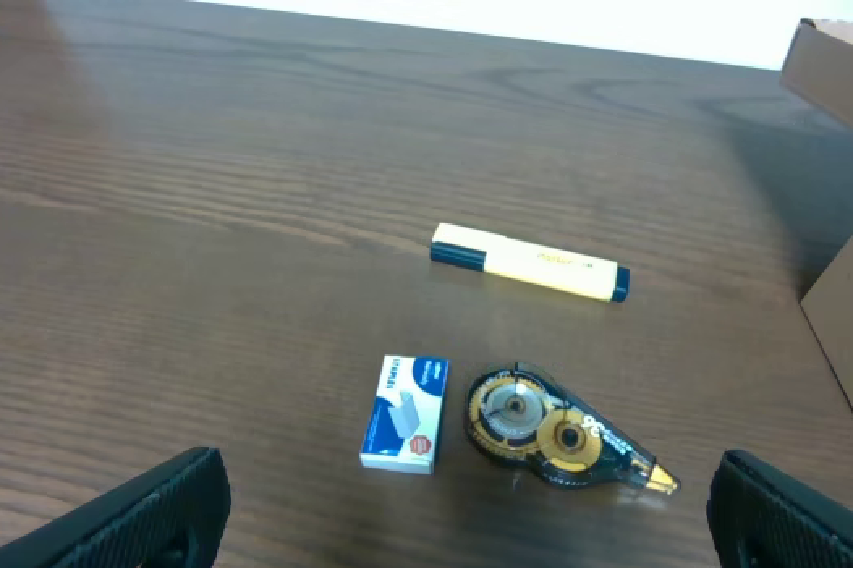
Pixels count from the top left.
What side-to-side motion aligns the claw with the highlighter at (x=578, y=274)?
1) 66 millimetres to the left
2) 66 millimetres to the right
Answer:
2) 66 millimetres to the right
Would the highlighter remain out ahead of the end effector after it moves 97 millimetres forward?
1) Yes
2) No
Answer:
1) Yes
